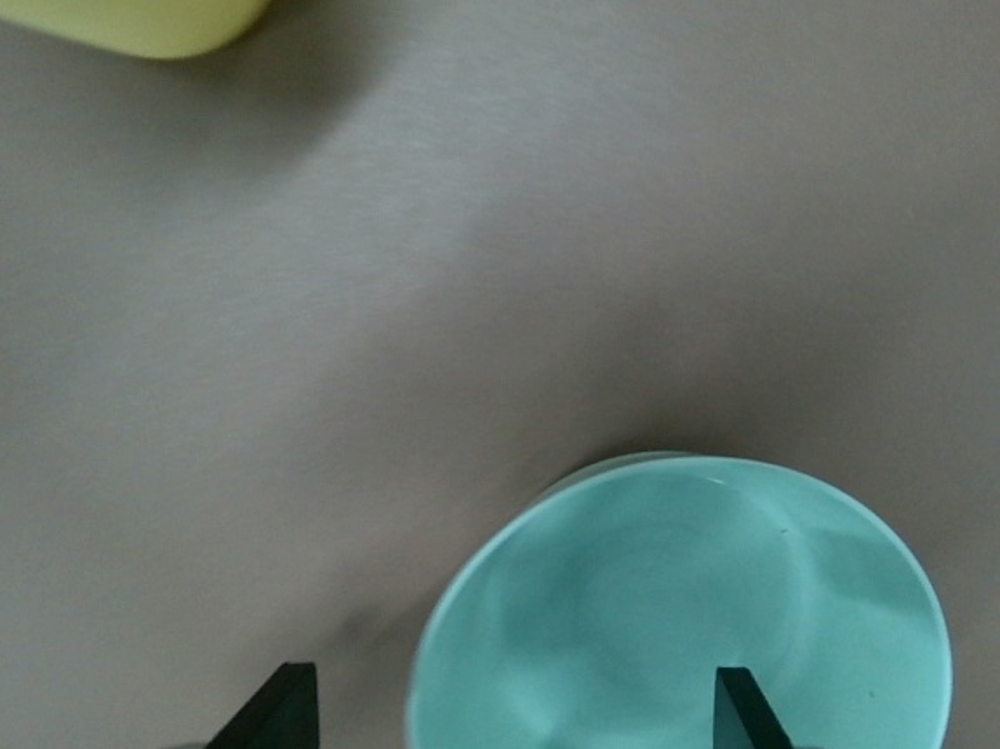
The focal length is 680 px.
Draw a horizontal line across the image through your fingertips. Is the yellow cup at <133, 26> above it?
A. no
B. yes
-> B
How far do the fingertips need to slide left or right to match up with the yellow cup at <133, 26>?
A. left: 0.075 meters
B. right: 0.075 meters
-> A
